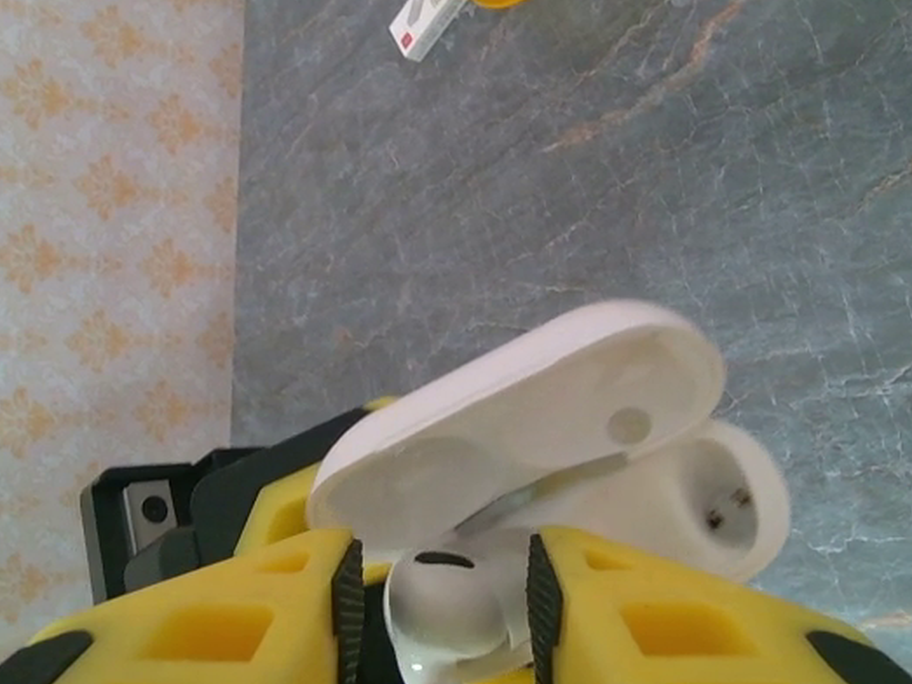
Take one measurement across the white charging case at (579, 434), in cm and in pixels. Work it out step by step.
Actual size ≈ 5.3 cm
Opposite edges: (360, 423), (757, 444)
Apparent size = √((757 - 360)² + (444 - 423)²) = 398 px
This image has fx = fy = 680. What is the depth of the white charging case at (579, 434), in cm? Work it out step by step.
Depth = focal length · actual size / apparent size = 680 · 5.3 / 398 = 9.1 cm
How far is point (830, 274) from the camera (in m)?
0.28
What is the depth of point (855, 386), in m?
0.27
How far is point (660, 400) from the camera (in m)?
0.09
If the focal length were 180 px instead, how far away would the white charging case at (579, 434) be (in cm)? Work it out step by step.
Depth = focal length · actual size / apparent size = 180 · 5.3 / 398 = 2.4 cm
